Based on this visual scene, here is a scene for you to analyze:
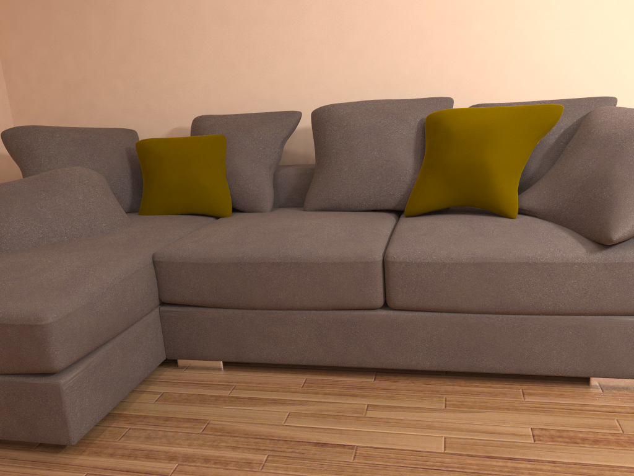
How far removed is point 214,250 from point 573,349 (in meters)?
1.45

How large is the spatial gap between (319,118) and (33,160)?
1580 mm

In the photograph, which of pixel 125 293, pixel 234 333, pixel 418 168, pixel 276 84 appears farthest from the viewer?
pixel 276 84

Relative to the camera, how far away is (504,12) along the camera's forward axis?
10.2 feet

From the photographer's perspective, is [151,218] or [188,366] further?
[151,218]

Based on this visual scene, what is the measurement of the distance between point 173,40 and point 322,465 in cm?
288

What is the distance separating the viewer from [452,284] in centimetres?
208

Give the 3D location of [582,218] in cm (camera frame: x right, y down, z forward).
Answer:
(101, -7, 208)

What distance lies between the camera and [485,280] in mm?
2041

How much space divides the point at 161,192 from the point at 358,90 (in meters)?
1.35

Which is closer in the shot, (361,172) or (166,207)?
(361,172)

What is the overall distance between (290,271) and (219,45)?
1.96 m

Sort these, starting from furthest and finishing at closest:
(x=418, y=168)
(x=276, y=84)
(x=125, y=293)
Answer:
(x=276, y=84) → (x=418, y=168) → (x=125, y=293)

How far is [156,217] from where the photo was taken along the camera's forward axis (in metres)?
2.97

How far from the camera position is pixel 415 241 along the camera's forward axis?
2.21 metres

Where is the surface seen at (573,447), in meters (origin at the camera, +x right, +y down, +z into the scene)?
(0.82, 0.67, 1.76)

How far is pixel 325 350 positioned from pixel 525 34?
84.6 inches

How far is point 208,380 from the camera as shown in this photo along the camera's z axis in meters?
2.37

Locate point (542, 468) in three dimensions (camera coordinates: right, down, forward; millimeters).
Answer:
(686, 701, 1670)

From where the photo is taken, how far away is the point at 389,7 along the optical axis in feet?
10.6

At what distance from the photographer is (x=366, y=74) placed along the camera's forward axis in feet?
11.0

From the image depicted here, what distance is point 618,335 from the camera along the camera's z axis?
1.99 metres

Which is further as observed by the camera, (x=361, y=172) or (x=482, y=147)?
(x=361, y=172)
